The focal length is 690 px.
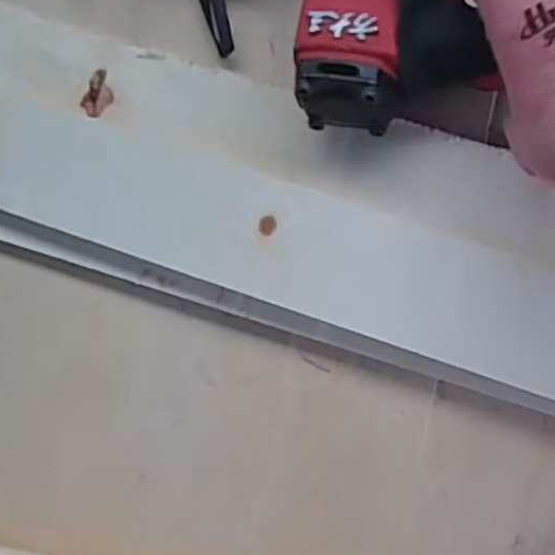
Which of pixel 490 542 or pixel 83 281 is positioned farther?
pixel 83 281

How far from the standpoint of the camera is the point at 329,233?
13.82 inches

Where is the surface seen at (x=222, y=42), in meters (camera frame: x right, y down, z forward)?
(-0.024, -0.123, 0.397)

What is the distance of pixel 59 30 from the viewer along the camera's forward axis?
0.430 metres

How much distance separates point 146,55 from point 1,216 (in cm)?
11.9

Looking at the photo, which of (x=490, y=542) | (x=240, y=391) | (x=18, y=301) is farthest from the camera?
(x=18, y=301)

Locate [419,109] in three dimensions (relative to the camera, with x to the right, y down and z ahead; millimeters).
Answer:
(72, -81, 339)

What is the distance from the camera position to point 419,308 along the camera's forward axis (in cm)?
33.9

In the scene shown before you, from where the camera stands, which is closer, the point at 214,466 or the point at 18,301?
the point at 214,466

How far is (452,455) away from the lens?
0.356 meters

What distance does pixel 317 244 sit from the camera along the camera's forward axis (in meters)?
0.352

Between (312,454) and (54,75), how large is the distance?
252 mm

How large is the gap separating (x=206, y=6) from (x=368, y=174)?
13.2 cm

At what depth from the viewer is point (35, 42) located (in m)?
0.430

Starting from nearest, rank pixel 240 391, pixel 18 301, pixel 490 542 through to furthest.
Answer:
pixel 490 542 < pixel 240 391 < pixel 18 301

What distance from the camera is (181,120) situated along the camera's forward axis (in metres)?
0.396

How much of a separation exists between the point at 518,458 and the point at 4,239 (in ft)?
1.018

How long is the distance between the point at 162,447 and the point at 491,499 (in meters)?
0.190

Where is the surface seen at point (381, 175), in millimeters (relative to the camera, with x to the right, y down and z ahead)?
(56, -52, 357)

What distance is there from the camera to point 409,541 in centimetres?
35.9

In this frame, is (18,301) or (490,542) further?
(18,301)

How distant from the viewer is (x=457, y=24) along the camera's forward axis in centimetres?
32.9

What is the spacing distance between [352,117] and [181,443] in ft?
0.670
